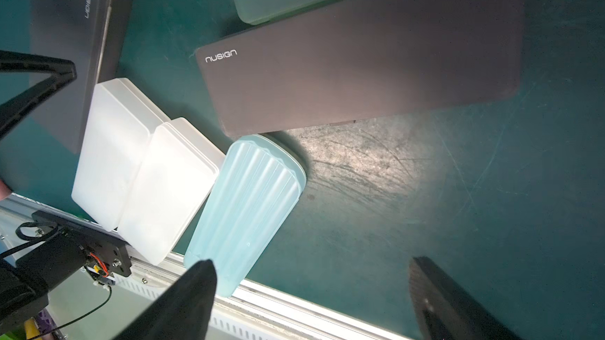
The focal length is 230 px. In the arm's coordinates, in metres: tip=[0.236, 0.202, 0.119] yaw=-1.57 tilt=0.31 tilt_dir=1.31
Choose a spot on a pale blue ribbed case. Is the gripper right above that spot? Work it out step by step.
Pale blue ribbed case: pixel (260, 184)
Spot straight below the gripper: (348, 158)
Gap right in the picture ≈ -0.074 m
Gap up in the picture ≈ -0.026 m
Picture right, in the arm's axes = (cos(yaw), sin(yaw)) = (cos(-1.57), sin(-1.57)) = (0.001, -1.000)
Picture up, in the arm's axes = (-sin(yaw), cos(yaw)) = (1.000, 0.001)
Move = gap right × picture right + gap up × picture up = -0.074 × (0.001, -1.000) + (-0.026) × (1.000, 0.001) = (-0.026, 0.074) m
Target = tip + move = (0.236, 0.202) + (-0.026, 0.074) = (0.210, 0.276) m
Distance to move = √((-0.026)² + 0.074²) = 0.078 m
Lined up (within 0.02 m)? 0.078 ≥ 0.02, so no
